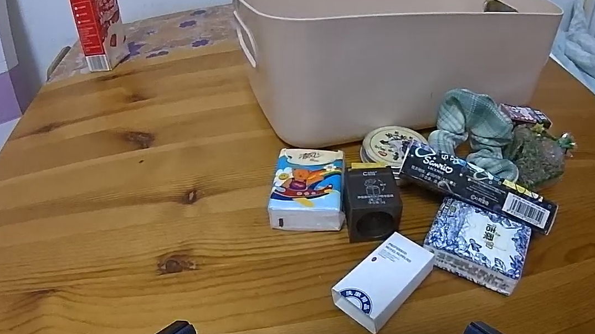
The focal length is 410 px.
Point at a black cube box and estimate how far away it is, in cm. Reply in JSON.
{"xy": [371, 205], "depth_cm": 25.2}
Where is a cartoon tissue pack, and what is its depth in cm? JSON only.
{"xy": [304, 191], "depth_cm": 27.3}
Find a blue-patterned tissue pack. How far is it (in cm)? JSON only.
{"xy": [479, 252], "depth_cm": 23.9}
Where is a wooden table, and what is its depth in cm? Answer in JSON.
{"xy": [109, 175], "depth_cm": 32.3}
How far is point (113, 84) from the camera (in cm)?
44.3
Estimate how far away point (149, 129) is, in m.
0.368
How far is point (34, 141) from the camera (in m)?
0.368
